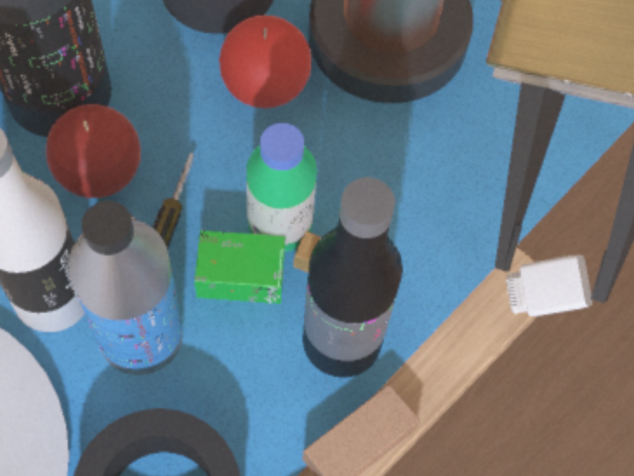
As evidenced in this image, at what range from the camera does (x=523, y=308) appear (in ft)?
1.99

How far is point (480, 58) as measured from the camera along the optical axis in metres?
0.94

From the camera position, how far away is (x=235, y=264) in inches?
32.00

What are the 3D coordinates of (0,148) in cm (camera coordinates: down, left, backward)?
(-5.1, 18.1, -62.3)

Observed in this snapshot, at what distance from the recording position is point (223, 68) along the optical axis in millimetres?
874

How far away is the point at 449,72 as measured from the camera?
2.967ft

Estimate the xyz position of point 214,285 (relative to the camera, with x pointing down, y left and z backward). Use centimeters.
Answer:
(3.5, 7.6, -81.2)

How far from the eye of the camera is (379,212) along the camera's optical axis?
0.62 meters

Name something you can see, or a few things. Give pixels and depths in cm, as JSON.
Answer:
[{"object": "bottle", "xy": [19, 230], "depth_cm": 68.1}, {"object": "screwdriver", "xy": [172, 207], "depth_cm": 85.1}]

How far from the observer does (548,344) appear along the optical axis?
1.64m

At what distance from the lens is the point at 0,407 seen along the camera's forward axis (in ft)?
2.58
